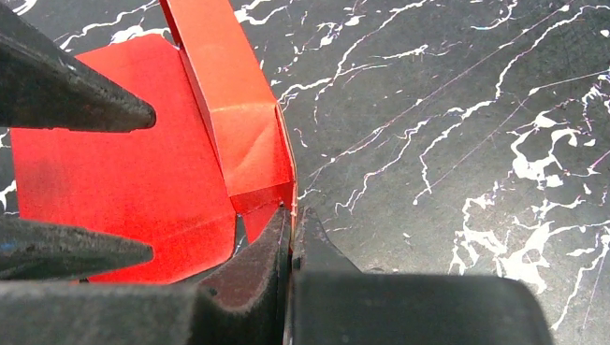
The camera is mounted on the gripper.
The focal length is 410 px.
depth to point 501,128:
0.212 m
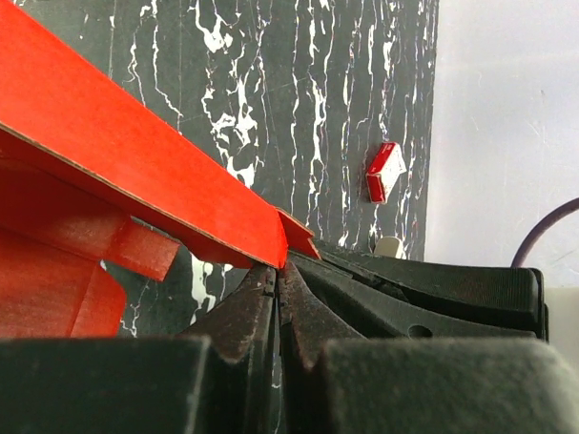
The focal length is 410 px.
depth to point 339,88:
0.373 m
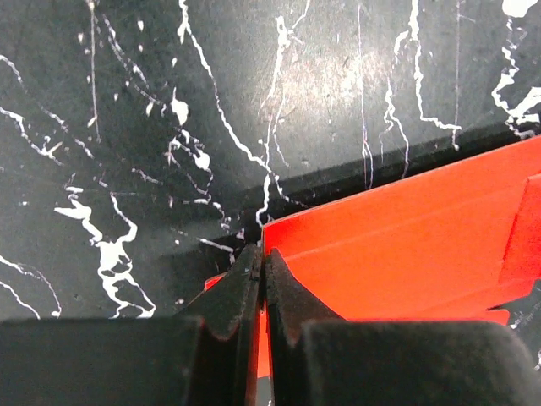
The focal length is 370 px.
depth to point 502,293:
0.220 m
